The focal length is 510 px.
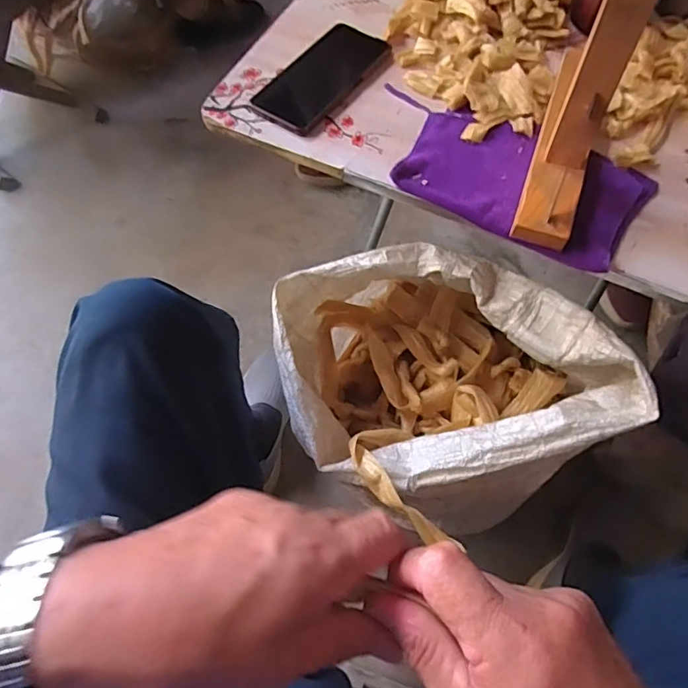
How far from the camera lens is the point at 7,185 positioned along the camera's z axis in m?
1.15

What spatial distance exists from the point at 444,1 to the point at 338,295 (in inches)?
14.26

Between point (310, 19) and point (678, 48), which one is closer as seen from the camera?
point (678, 48)

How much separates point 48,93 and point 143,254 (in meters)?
0.61

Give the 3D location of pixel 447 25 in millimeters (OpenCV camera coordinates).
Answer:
(119, -365, 591)

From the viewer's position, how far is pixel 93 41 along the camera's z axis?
1243 millimetres

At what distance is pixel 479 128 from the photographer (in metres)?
0.51

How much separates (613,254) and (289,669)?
16.45 inches

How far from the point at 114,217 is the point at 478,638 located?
113.1 centimetres

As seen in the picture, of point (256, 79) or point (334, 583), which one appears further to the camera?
point (256, 79)

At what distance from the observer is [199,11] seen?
1322 millimetres

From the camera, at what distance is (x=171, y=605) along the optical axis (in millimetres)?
184

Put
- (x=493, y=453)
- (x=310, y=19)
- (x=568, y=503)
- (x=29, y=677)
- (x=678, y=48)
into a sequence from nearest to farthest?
(x=29, y=677) < (x=493, y=453) < (x=678, y=48) < (x=310, y=19) < (x=568, y=503)

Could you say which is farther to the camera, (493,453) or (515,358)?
(515,358)

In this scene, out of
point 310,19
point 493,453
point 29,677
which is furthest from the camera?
point 310,19

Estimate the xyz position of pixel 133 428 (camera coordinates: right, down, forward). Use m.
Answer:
(-0.159, 0.064, 0.387)

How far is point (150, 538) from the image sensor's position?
21.0 cm

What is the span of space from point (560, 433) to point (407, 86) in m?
0.39

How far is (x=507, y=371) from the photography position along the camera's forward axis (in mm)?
634

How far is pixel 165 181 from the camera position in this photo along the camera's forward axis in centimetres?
113.5

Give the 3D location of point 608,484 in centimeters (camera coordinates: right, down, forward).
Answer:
(40.3, 21.4, 78.1)

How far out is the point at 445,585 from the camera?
20.4 centimetres

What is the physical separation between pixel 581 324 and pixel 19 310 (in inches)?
40.11
